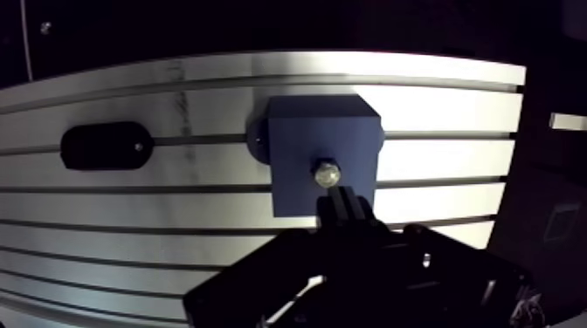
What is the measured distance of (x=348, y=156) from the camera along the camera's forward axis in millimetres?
223

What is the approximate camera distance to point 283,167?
0.742 ft

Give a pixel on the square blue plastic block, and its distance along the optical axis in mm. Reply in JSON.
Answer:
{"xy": [301, 131], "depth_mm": 216}

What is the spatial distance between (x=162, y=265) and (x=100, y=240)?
3.20 inches

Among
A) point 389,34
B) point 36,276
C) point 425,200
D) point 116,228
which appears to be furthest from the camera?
point 36,276

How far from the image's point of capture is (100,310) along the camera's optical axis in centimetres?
40.0

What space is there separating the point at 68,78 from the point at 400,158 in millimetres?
325

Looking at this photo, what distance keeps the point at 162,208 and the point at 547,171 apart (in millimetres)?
1873

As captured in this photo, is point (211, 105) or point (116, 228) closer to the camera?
point (211, 105)

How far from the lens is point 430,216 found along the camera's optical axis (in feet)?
1.068

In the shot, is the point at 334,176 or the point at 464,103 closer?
the point at 334,176

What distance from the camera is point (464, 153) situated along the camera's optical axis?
0.296 m

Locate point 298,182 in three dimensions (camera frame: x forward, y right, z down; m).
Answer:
(0.231, 0.012, 0.011)

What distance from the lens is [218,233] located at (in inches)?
13.33

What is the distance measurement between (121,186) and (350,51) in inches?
9.94

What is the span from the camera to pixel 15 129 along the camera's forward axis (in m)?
0.286

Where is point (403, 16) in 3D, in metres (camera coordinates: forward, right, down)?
(0.251, 0.105, -0.129)

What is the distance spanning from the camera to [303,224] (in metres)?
0.329
